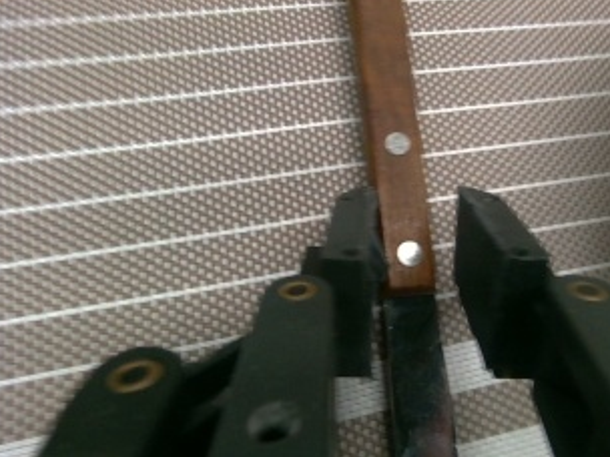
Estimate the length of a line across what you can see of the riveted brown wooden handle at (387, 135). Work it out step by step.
Physical size ≈ 1.3 cm
Edges: (365, 138), (419, 131)
Size in the image = √((419 − 365)² + (138 − 131)²) = 54 px
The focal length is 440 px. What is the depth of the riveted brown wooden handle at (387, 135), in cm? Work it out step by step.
Depth = focal length × physical size ÷ size in the image = 440 × 1.3 ÷ 54 = 10.6 cm
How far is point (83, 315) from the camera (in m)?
0.100
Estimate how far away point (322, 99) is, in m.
0.123
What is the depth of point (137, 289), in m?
0.103
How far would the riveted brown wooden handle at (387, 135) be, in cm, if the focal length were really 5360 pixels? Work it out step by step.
Depth = focal length × physical size ÷ size in the image = 5360 × 1.3 ÷ 54 = 129.0 cm
